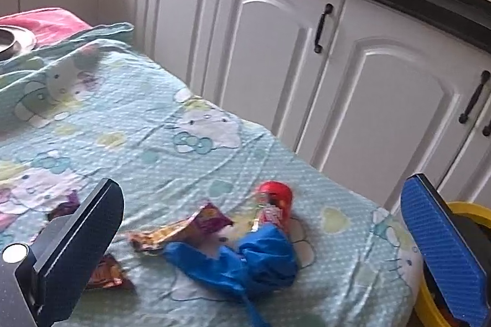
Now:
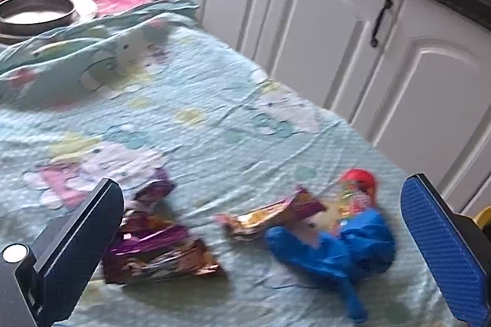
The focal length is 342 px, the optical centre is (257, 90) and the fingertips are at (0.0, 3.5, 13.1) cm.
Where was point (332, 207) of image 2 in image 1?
[241, 221]
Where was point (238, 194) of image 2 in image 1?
[150, 212]
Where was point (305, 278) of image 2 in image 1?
[212, 291]
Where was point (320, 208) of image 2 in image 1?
[226, 223]
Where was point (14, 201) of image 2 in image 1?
out of view
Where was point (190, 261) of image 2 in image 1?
[99, 275]
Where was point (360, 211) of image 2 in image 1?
[265, 224]
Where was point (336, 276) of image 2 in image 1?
[235, 289]
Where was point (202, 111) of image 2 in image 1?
[124, 133]
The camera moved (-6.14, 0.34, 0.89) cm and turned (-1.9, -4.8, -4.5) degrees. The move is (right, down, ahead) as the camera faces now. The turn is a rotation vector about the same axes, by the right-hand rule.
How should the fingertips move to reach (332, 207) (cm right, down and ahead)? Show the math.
Match in image 1: (241, 221)
Lens distortion: too large to triangulate
Depth ≈ 28.9 cm
Right of the camera ≈ 6.7 cm
Down from the camera ≈ 10.5 cm
Offset = (right, down, depth) - fingertips = (6.7, 10.5, 28.9) - (0.0, 3.5, 13.1) = (6.7, 7.0, 15.8) cm
Between the fingers? no
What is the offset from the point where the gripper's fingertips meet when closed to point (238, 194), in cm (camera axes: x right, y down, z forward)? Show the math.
Match in image 1: (150, 212)
Lens distortion: too large to triangulate
Depth ≈ 27.7 cm
Right of the camera ≈ -1.6 cm
Down from the camera ≈ 8.7 cm
Offset = (right, down, depth) - fingertips = (-1.6, 8.7, 27.7) - (0.0, 3.5, 13.1) = (-1.6, 5.2, 14.6) cm
Between the fingers? no
